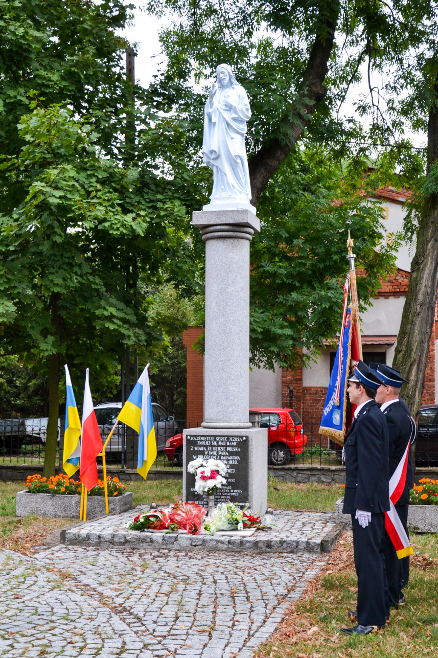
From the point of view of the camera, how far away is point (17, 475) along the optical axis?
14.9 metres

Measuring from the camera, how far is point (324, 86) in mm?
14406

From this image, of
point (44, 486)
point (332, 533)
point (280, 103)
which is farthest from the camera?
point (280, 103)

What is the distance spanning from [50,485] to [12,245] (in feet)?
12.6

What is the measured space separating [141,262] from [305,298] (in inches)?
167

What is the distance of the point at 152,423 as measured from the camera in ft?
30.7

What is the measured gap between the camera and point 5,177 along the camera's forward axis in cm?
1205

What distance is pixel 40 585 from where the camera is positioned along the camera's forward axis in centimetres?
627

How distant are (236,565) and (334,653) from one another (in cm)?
259

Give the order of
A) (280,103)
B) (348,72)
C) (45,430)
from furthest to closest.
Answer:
(45,430)
(348,72)
(280,103)

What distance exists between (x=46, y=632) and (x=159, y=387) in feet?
95.0

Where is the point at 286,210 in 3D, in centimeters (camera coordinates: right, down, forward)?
(174, -306, 1722)

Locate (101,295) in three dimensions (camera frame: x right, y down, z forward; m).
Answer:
(-2.16, -0.61, 12.20)

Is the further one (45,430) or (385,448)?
(45,430)

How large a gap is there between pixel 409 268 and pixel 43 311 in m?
14.6

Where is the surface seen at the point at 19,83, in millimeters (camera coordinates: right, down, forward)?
(-3678, -4528, 12297)

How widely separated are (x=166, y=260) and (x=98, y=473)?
473cm

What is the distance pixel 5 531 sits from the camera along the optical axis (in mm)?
8891

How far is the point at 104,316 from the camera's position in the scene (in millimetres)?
12156

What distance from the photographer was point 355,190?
754 inches

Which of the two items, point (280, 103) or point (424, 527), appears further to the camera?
point (280, 103)

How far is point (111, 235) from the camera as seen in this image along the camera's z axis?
11.8m

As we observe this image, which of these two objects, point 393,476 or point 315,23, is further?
point 315,23
